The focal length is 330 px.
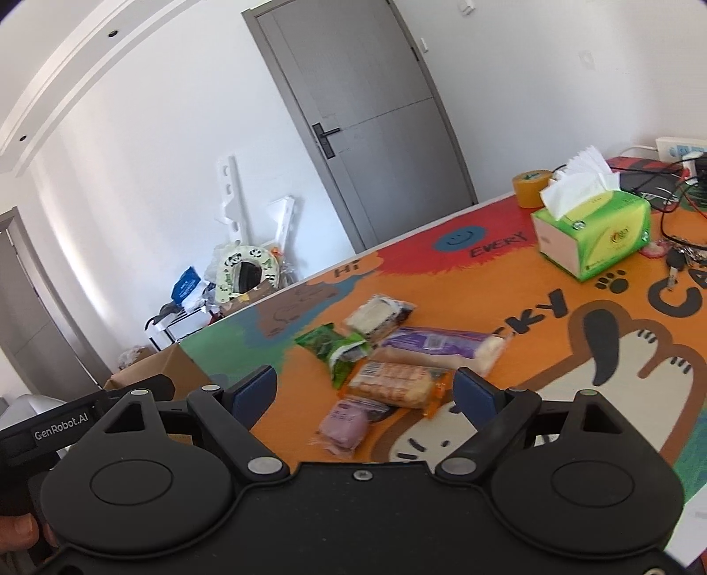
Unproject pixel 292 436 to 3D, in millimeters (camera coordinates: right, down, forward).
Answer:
(-68, 139, 295)

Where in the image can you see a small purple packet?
[347, 425]

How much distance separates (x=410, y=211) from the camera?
1.99 meters

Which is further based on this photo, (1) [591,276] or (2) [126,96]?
(2) [126,96]

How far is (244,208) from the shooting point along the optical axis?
187.7 cm

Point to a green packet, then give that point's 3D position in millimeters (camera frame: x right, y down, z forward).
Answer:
(336, 350), at (-27, 60, 344)

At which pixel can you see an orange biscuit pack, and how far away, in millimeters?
(393, 383), 272 millimeters

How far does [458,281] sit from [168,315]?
214.8 cm

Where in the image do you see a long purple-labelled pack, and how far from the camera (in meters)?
(438, 347), 0.278 meters

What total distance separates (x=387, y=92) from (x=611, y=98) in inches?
55.72

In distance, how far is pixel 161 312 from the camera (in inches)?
78.97

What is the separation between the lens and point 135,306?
2107 millimetres

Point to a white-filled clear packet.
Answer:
(376, 314)

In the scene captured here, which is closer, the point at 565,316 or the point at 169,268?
the point at 565,316

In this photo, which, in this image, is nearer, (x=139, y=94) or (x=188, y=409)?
(x=188, y=409)

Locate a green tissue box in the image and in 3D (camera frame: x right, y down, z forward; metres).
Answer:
[592, 235], at (0.232, -0.058, 0.271)

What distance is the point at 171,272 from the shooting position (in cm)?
201.9

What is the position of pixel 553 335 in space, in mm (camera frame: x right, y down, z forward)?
(173, 39, 263)

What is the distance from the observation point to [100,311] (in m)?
2.09

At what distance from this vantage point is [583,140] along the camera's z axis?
0.74 metres

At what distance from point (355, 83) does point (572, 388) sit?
6.321 feet

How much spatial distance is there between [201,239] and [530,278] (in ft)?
6.70

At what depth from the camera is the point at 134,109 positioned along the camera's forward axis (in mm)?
1521
